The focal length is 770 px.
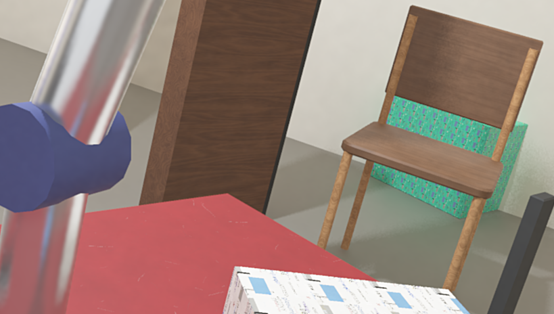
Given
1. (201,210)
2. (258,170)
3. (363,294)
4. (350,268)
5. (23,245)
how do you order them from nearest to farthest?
(23,245) < (363,294) < (350,268) < (201,210) < (258,170)

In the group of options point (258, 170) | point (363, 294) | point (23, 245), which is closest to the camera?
point (23, 245)

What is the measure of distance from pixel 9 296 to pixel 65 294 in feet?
0.133

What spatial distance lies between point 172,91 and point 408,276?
1152mm

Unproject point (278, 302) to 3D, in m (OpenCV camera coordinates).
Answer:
(0.001, 0.129, 0.682)

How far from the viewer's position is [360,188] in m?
2.585

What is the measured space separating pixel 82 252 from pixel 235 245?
195 millimetres

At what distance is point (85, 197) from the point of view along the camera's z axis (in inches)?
21.47

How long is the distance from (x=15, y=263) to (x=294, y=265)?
0.440m

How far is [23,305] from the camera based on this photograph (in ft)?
1.787

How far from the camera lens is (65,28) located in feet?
1.597

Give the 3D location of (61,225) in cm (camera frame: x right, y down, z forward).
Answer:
(-14.9, 4.7, 53.3)

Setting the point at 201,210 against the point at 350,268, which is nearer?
the point at 350,268

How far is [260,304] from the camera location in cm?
67.1

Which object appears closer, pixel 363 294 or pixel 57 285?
pixel 57 285

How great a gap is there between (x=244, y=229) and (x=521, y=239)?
3.607 feet

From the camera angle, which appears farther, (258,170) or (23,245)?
(258,170)

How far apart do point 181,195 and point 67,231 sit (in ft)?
4.529

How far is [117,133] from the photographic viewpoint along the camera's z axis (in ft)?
1.790

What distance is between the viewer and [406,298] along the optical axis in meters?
0.759

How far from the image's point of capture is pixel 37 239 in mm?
530

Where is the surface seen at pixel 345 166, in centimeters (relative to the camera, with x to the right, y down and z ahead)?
(19.4, 2.6, 218.8)

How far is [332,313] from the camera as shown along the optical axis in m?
0.688
